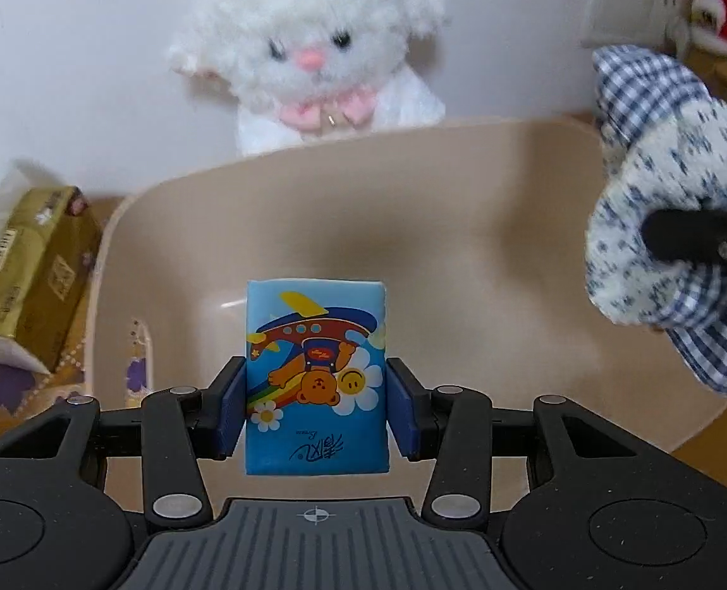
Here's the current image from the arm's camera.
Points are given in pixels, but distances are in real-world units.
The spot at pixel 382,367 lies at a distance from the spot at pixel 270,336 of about 0.032 m.
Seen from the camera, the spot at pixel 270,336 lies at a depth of 0.126 m.
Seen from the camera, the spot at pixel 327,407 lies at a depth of 0.125 m.
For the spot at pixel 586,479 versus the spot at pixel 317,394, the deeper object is the spot at pixel 317,394.
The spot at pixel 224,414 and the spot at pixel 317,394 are 0.030 m apart.
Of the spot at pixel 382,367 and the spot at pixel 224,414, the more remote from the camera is the spot at pixel 382,367.
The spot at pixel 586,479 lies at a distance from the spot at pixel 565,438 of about 0.014 m.
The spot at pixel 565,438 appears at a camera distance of 0.081 m.
